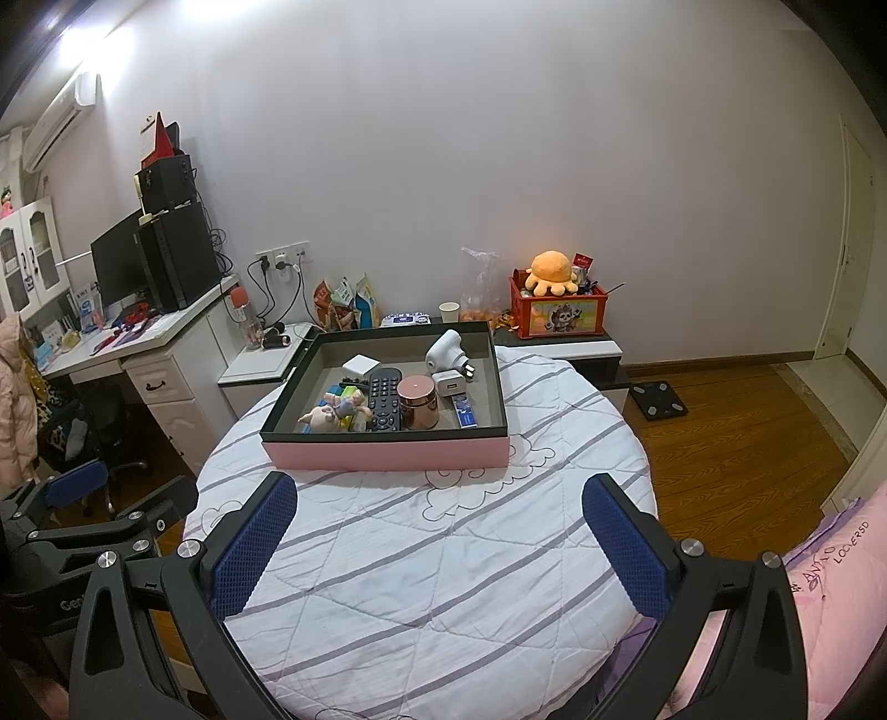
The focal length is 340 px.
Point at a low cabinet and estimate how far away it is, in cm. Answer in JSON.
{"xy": [555, 346], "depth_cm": 113.3}
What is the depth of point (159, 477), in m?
1.281
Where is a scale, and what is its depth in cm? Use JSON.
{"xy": [657, 402], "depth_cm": 137.7}
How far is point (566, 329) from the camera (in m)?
1.162
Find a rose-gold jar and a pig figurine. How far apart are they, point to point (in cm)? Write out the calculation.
Rose-gold jar: at (419, 403), depth ≈ 39.3 cm
Pig figurine: at (333, 413), depth ≈ 38.5 cm
Offset across the image ≈ 10.1 cm
Depth offset = 39.3 - 38.5 = 0.8 cm
Total distance = sqrt(offset across the image^2 + depth offset^2) = sqrt(10.1^2 + 0.8^2) = 10.1 cm
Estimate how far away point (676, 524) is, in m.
0.903
